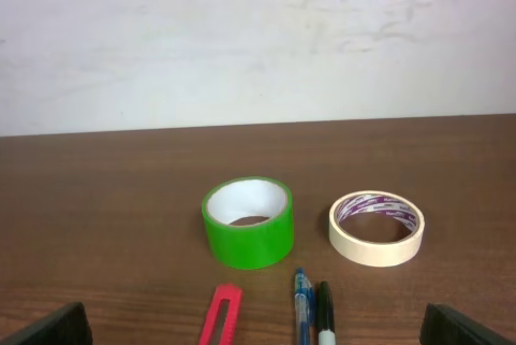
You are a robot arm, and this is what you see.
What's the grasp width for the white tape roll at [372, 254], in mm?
87 mm

